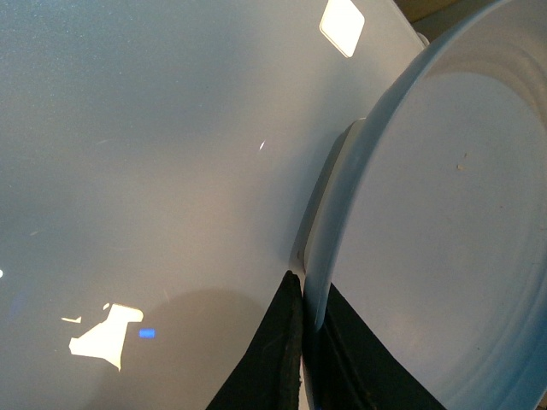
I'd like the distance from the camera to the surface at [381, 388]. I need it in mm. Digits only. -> 61
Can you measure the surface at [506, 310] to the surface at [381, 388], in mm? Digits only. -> 170
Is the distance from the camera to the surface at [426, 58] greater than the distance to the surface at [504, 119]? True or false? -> False
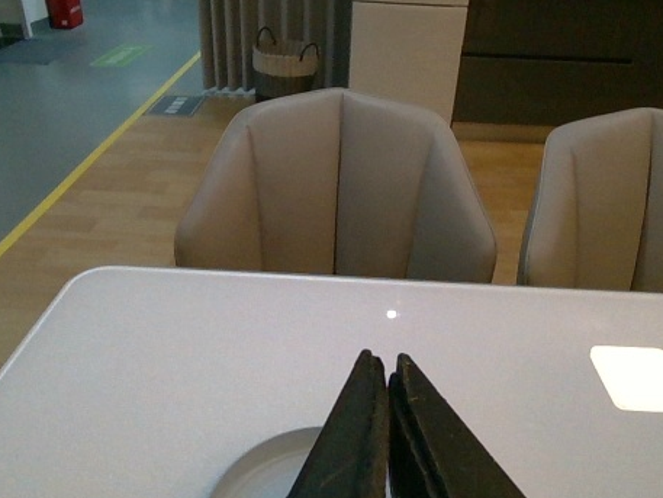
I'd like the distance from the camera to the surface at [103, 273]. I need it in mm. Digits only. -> 792
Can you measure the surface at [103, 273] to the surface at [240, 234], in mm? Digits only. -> 205
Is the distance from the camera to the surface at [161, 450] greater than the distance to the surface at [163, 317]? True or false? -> False
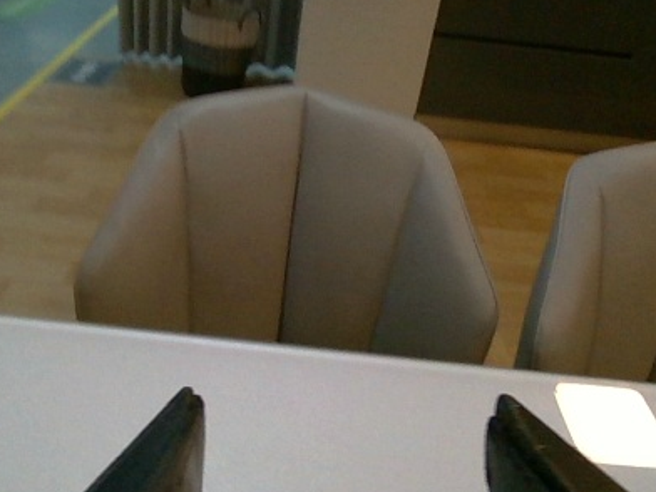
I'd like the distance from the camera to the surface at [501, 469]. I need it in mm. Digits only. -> 93
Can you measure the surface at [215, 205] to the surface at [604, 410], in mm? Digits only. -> 472
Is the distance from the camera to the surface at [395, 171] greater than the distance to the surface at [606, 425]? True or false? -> True
